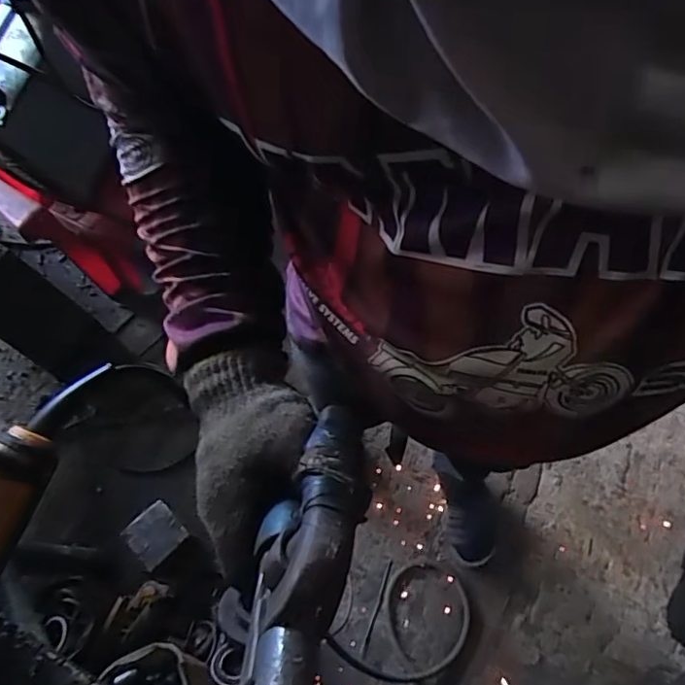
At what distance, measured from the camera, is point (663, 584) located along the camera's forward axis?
3.756 feet

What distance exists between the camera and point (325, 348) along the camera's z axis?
1.535 feet

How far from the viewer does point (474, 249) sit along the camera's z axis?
25.2 cm

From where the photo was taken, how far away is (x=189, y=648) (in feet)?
3.34

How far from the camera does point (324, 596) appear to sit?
0.23m

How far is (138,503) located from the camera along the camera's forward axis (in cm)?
112.8

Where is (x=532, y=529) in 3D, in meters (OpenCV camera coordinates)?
(0.407, 0.399, 1.195)

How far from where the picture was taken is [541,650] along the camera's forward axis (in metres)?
1.09

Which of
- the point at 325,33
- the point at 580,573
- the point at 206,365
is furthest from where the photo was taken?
the point at 580,573

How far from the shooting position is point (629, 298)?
0.797 ft

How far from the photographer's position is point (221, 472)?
12.36 inches

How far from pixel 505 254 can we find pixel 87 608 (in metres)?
1.08

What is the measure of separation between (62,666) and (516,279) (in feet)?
1.03

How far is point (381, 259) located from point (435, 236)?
45 mm

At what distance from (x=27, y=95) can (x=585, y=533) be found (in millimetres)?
1397

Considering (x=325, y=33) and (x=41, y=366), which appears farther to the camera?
(x=41, y=366)

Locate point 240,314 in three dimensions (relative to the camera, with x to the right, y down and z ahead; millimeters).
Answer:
(-64, -17, 348)

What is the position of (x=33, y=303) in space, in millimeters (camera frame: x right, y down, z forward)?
(-721, -90, 1290)

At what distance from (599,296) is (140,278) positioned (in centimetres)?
119.5

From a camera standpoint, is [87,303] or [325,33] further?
[87,303]

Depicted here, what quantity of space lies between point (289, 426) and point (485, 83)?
21.0cm

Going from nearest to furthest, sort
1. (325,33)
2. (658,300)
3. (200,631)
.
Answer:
(325,33) < (658,300) < (200,631)
